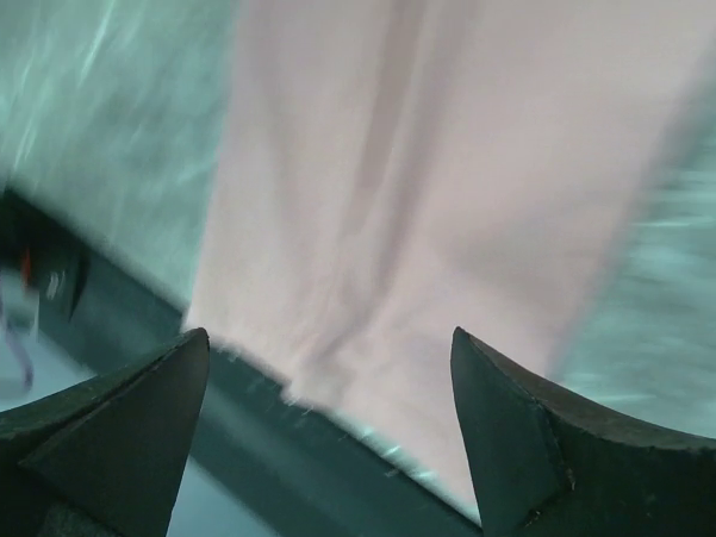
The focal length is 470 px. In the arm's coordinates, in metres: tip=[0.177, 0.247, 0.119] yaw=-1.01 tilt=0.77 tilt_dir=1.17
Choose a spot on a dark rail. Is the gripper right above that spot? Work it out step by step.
Dark rail: pixel (311, 476)
Where the gripper would land: (441, 269)
Offset right in the picture ≈ -0.083 m
Offset up in the picture ≈ -0.155 m
Picture right, in the arm's axes = (cos(yaw), sin(yaw)) = (cos(-1.01), sin(-1.01)) = (0.532, -0.847)
Picture up, in the arm's axes = (-sin(yaw), cos(yaw)) = (0.847, 0.532)
Move = offset right * picture right + offset up * picture up = -0.083 * (0.532, -0.847) + (-0.155) * (0.847, 0.532) = (-0.175, -0.012) m
Target = tip + move = (0.177, 0.247) + (-0.175, -0.012) = (0.002, 0.235) m
Distance to move = sqrt((-0.175)^2 + (-0.012)^2) = 0.175 m
Lined up (within 0.02 m)? 0.175 >= 0.02, so no
